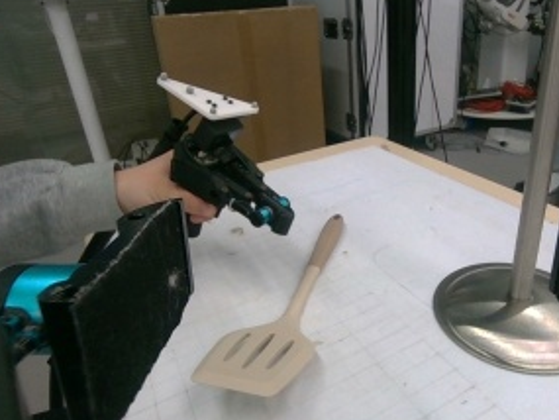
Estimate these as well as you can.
* **farther object (the surface at (275, 93) | the surface at (408, 52)):** surface at (275, 93)
* **farther object (the surface at (436, 254) | the surface at (526, 279)):** surface at (436, 254)
* **farther object (the surface at (183, 157) | the surface at (122, 16)):** surface at (122, 16)
* **spatial distance the surface at (275, 93) to the surface at (183, 157) (m):** 1.7
* **line length the surface at (122, 16) to the surface at (408, 52) (m):** 1.8
* **the surface at (14, 89) camera distance (m):** 2.4
* **Euclidean the surface at (436, 254)–the surface at (14, 89) (m):** 2.6
